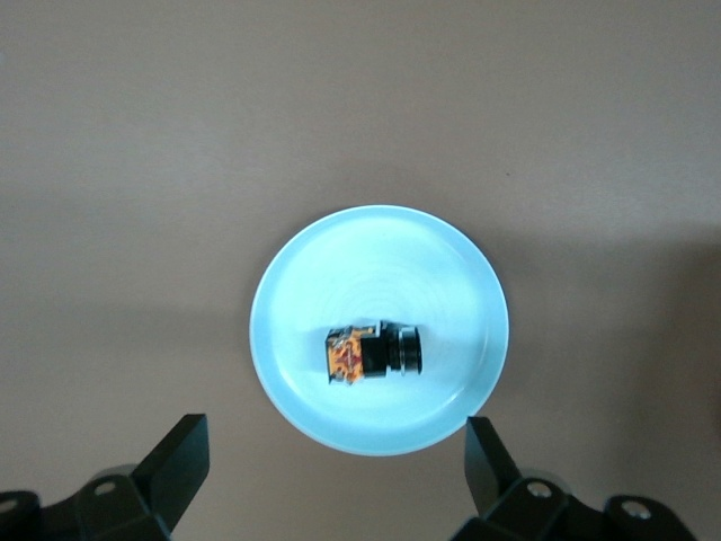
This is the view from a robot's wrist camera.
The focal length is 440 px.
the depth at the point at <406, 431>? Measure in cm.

~33.5 centimeters

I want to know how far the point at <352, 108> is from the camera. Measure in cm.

~30.9 centimeters

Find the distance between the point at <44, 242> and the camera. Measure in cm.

~32.0 centimeters

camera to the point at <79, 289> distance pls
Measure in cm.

~32.6 centimeters

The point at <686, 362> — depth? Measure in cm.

~33.9 centimeters

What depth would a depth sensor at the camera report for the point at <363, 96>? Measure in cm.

~30.7 centimeters

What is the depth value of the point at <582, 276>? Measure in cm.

~32.8 centimeters

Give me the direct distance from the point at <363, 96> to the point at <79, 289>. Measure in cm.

~25.4 centimeters

